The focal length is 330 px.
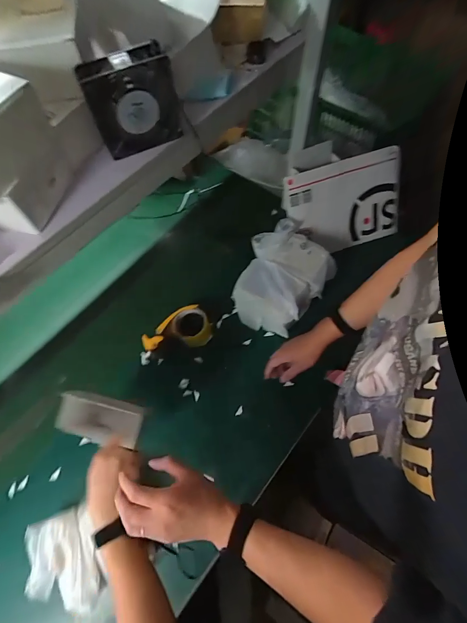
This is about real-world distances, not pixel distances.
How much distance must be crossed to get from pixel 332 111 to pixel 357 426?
1177 millimetres

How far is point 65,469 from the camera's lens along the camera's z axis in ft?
2.41

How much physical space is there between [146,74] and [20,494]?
844 millimetres

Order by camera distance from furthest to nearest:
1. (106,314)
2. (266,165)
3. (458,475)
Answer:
(266,165), (106,314), (458,475)

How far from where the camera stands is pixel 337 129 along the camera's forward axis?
1.30 m

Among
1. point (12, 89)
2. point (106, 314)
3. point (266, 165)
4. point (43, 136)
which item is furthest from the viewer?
point (266, 165)

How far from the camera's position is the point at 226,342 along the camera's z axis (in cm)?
90.0

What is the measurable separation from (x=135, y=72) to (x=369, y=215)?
70.5cm

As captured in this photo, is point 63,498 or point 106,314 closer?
point 63,498

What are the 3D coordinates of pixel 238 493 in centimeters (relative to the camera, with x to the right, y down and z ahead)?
(1.3, 45.8, 82.6)

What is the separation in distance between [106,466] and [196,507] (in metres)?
0.16

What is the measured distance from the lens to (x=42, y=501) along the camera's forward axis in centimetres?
70.7

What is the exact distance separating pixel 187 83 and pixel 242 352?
62.6cm

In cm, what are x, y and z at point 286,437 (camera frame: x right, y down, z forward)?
(14.5, 34.7, 89.9)

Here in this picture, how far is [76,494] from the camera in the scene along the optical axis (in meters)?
0.71

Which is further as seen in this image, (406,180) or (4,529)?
(406,180)

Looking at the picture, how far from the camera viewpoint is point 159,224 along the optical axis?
1087 millimetres

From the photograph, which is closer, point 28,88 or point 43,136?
point 28,88

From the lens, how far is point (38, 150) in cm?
42.2

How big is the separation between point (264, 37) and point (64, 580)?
1.03 meters

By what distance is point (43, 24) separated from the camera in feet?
1.43

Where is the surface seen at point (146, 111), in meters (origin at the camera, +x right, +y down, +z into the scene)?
(-0.124, -0.286, 0.468)

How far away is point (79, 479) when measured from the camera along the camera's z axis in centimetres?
72.4
